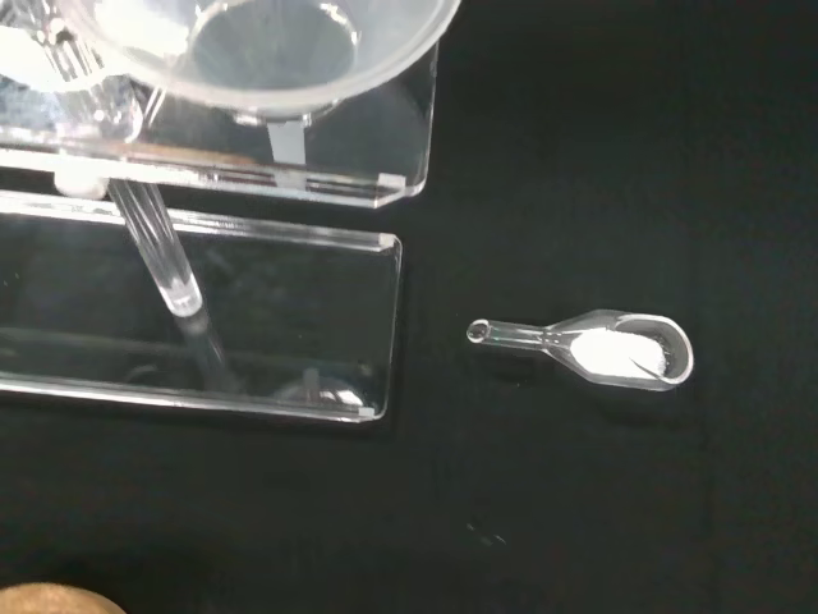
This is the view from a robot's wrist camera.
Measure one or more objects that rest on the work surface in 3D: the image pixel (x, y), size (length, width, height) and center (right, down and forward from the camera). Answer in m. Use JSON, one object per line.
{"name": "glass weighing scoop", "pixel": [605, 347], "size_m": [0.103, 0.032, 0.023], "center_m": [0.081, 0.018, 0.372]}

